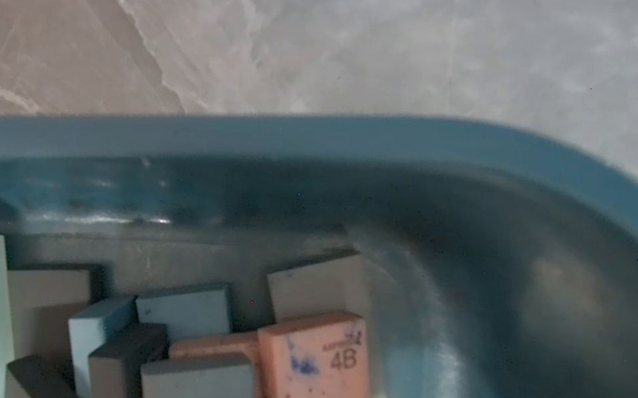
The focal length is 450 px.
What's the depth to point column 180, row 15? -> 12.4 centimeters
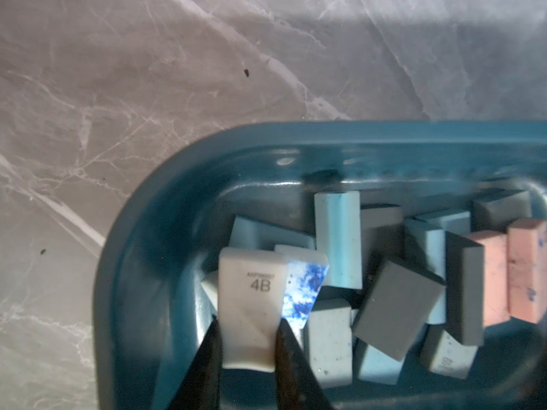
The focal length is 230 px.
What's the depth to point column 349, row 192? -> 11.3 centimeters
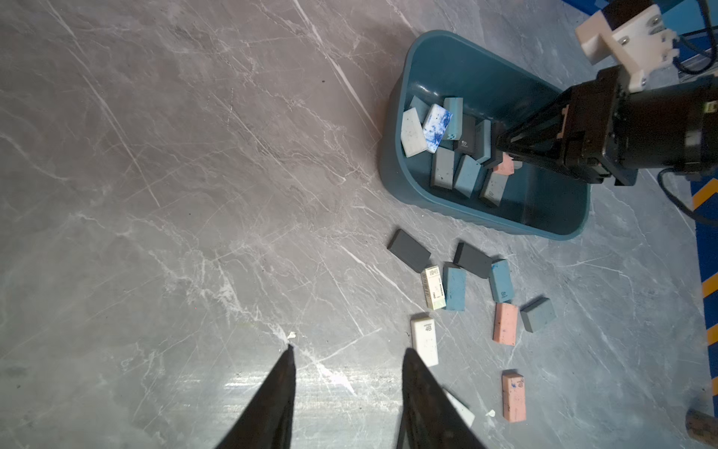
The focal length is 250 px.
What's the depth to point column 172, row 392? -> 20.4 centimeters
